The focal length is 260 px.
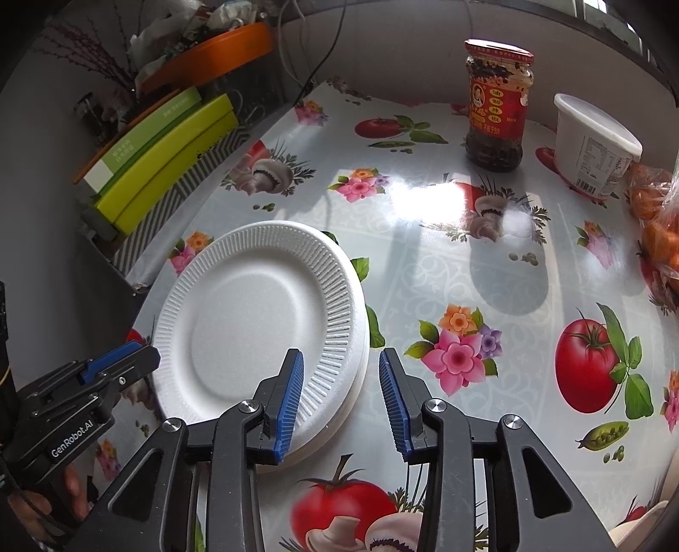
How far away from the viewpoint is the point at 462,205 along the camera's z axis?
202mm

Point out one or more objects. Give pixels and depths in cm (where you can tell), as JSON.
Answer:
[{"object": "chili sauce jar", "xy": [497, 106], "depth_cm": 15.8}, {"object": "white lidded tub", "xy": [594, 145]}, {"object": "flowered tablecloth", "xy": [467, 263], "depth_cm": 17.3}]

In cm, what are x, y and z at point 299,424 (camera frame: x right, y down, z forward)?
(-2.0, 7.0, 12.1)

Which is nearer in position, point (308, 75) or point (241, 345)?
point (241, 345)

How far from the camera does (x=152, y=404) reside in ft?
0.573

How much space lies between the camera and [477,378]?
133 mm

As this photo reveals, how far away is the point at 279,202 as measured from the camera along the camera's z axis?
260mm

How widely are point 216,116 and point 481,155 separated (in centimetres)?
39.5

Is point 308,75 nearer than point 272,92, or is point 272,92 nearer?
point 308,75

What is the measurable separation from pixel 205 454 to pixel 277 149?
0.321 meters

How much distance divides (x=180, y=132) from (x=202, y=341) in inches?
12.83

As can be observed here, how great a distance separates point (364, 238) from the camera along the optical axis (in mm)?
207

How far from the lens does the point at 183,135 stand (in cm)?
29.4

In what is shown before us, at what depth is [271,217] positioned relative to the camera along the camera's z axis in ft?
0.820

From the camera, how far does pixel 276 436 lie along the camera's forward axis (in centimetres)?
6.9

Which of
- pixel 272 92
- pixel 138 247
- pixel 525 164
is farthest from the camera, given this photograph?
pixel 272 92

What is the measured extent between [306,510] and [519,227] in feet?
0.856

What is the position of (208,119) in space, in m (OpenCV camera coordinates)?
(-0.211, -0.274, 0.318)
